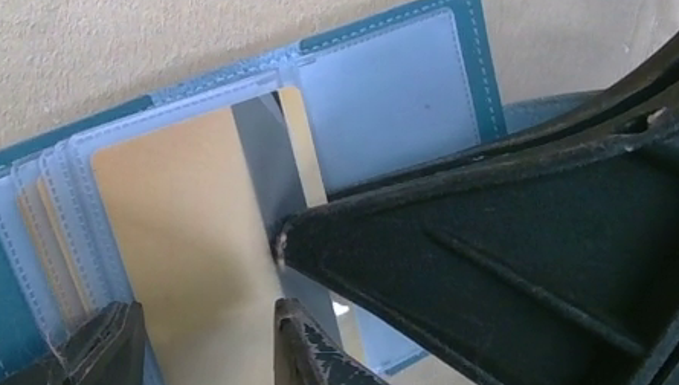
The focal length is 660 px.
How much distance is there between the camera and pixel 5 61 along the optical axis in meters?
0.133

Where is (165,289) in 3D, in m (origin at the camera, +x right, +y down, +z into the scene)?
(-0.043, 0.024, 0.158)

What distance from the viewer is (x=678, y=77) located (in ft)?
0.523

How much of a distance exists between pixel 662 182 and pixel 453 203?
4.0cm

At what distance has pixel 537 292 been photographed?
146 millimetres

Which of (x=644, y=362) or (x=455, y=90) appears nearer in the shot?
(x=644, y=362)

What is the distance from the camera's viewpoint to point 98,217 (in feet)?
0.484

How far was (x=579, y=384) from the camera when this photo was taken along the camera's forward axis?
14.8 cm

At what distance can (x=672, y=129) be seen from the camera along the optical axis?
0.132 meters

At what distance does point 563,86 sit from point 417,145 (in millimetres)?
84

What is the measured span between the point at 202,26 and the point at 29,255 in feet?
0.226

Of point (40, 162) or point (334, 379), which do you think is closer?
point (334, 379)

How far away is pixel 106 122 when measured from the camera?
14.6 centimetres

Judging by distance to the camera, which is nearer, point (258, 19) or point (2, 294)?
point (2, 294)

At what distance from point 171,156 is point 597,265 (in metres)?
0.097

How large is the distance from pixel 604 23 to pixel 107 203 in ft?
0.647

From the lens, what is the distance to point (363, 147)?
18.3 centimetres

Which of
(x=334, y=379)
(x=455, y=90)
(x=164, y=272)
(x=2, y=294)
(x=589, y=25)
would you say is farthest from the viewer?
(x=589, y=25)

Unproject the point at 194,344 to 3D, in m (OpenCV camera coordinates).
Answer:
(-0.037, 0.039, 0.164)

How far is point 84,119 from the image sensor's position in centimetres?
14.5

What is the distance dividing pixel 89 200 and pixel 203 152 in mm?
30

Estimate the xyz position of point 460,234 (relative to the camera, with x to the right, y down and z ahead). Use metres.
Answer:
(0.026, 0.009, 0.151)

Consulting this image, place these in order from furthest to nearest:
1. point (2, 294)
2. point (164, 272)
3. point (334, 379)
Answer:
point (164, 272) > point (2, 294) > point (334, 379)
